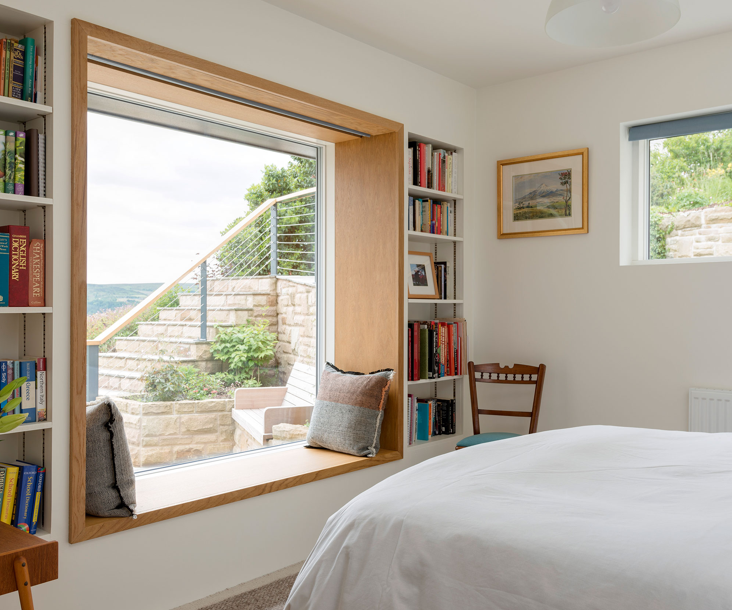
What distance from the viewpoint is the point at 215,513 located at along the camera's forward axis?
105 inches

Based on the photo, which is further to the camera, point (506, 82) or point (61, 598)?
point (506, 82)

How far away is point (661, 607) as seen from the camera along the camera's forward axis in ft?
3.69

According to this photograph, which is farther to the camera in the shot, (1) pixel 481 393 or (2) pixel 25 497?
(1) pixel 481 393

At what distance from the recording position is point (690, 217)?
347 centimetres

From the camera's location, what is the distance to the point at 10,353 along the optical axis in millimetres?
2351

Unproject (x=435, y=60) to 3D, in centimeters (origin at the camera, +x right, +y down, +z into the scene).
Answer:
(39, -137, 365)

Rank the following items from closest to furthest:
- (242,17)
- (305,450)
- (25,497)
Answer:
(25,497), (242,17), (305,450)

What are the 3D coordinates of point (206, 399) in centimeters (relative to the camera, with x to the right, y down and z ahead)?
(-79, 47, 326)

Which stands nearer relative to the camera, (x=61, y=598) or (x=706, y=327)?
(x=61, y=598)

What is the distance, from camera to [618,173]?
3.54 metres

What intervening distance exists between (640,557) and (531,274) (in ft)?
9.15

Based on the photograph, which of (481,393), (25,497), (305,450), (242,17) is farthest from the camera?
(481,393)

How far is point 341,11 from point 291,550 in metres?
2.49

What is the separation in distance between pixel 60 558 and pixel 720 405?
296cm

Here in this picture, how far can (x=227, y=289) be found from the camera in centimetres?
337

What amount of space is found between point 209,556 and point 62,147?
1650 mm

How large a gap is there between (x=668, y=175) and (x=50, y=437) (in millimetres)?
3252

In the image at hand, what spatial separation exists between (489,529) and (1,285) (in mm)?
1696

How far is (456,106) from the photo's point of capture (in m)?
3.99

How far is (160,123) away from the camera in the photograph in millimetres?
3069

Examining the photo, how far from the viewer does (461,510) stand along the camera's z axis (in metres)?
1.51

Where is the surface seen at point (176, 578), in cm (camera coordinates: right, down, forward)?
(-73, 106, 255)
